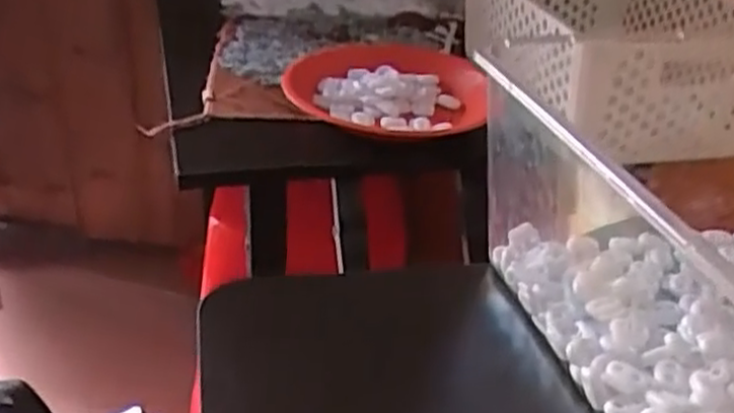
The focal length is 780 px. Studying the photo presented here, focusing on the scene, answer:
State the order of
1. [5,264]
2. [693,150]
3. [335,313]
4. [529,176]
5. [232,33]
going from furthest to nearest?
1. [5,264]
2. [232,33]
3. [693,150]
4. [335,313]
5. [529,176]

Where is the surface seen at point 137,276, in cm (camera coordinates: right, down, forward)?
(-50.4, 15.4, 171.7)

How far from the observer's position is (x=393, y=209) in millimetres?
925

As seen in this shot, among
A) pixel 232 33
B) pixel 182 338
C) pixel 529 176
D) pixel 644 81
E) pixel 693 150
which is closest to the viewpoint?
pixel 529 176

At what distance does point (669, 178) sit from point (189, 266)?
3.872ft

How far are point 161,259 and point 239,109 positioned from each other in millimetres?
1086

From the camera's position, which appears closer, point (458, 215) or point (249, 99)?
point (249, 99)

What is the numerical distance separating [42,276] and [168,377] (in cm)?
42.4

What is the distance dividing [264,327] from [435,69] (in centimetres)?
37.0

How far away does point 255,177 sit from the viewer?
24.99 inches

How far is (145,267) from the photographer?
1.728 metres

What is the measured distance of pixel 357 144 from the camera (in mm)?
642

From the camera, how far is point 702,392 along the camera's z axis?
15.94 inches

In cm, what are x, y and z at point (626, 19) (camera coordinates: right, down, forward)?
(29.4, -21.2, 88.9)

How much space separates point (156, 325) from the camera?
164.1 centimetres

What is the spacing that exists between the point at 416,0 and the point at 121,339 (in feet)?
3.360

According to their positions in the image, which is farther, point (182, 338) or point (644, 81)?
point (182, 338)

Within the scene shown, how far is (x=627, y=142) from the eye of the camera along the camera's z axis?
2.155ft

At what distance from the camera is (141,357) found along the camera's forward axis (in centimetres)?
163.5

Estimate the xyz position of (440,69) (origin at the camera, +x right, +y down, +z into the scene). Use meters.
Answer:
(0.072, -0.134, 0.766)

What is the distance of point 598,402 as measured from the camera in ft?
1.319

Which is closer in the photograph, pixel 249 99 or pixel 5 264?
pixel 249 99

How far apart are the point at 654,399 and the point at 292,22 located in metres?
0.662
